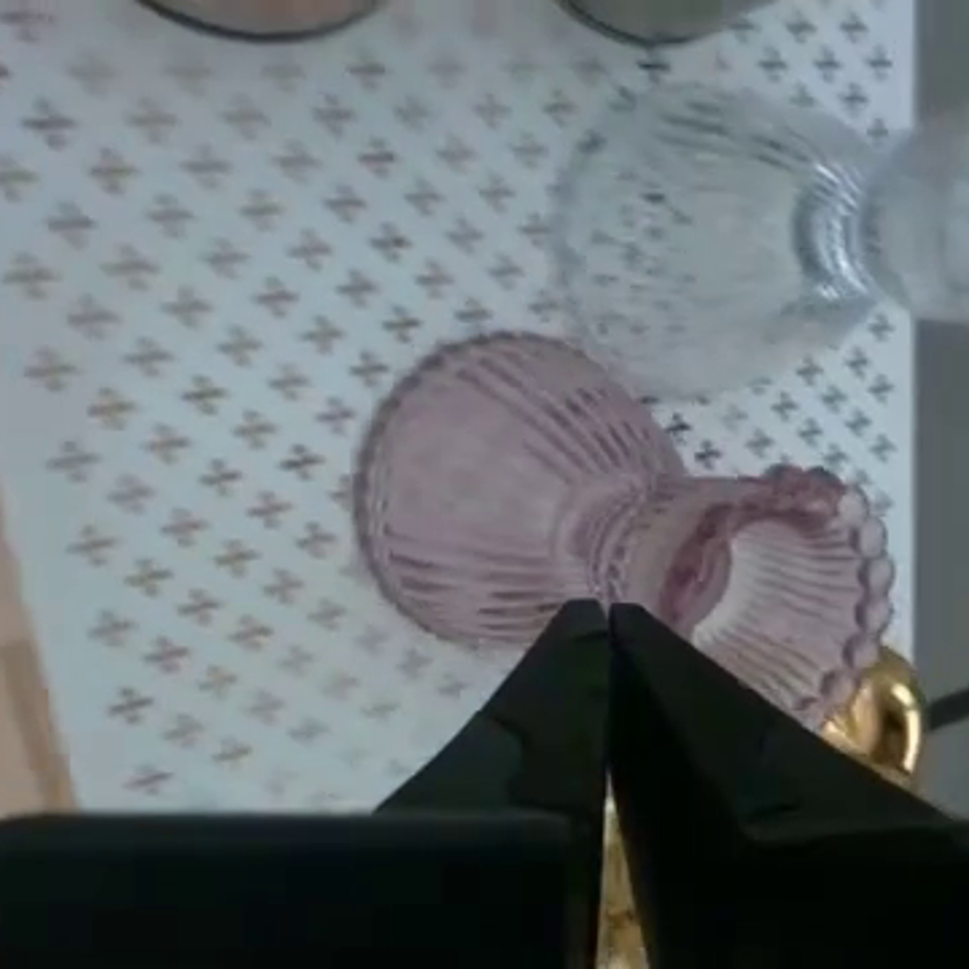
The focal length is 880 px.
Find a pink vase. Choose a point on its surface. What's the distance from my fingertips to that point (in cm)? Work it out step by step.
Where the fingertips would meet: pixel (608, 635), depth ~ 10.9 cm
Pink vase: pixel (536, 507), depth ~ 18.8 cm
Ahead = object depth - fingertip depth = 18.8 - 10.9 = 7.9 cm
Right of the fingertips ~ -0.8 cm
Down from the fingertips ~ -1.4 cm
Straight-line distance = sqrt(ahead**2 + right**2 + down**2) = sqrt(7.9**2 + (-0.8)**2 + (-1.4)**2) = 8.1 cm
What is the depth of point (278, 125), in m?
0.16
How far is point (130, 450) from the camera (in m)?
0.16
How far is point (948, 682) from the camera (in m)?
1.76
